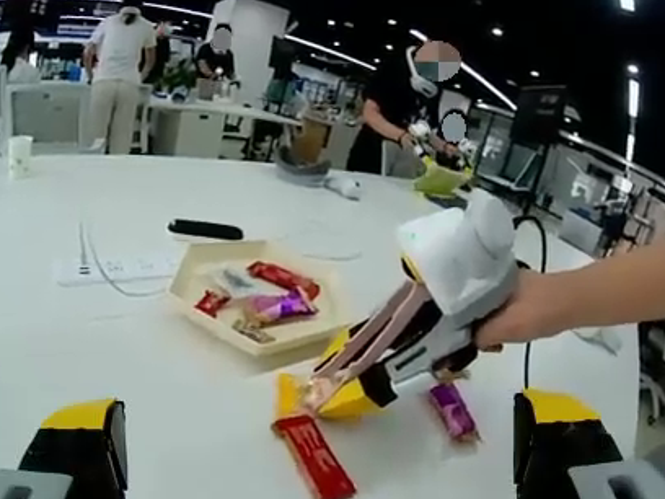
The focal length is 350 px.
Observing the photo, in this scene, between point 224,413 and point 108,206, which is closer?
point 224,413

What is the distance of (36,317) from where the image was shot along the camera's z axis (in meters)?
0.247

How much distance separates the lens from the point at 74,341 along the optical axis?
0.246 metres

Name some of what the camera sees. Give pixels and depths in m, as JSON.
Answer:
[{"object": "yellow packet", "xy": [289, 397], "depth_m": 0.278}]

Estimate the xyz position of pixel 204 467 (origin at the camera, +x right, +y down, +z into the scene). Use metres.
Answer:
(-0.088, 0.156, 0.197)

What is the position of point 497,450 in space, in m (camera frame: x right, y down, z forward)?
(0.167, 0.200, 0.271)

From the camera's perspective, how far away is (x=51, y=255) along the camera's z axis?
1.106 ft

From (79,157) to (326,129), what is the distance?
4131 millimetres

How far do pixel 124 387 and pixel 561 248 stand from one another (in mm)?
1574

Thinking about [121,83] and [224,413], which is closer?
[224,413]

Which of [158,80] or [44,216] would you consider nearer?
[44,216]

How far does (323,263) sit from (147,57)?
7.226 feet

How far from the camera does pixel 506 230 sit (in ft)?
0.637

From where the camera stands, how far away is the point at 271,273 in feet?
1.460

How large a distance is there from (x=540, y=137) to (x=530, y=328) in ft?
6.072

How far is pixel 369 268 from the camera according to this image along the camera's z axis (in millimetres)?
579

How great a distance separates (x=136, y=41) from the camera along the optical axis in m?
1.647

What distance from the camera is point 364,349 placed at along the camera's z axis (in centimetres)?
27.3
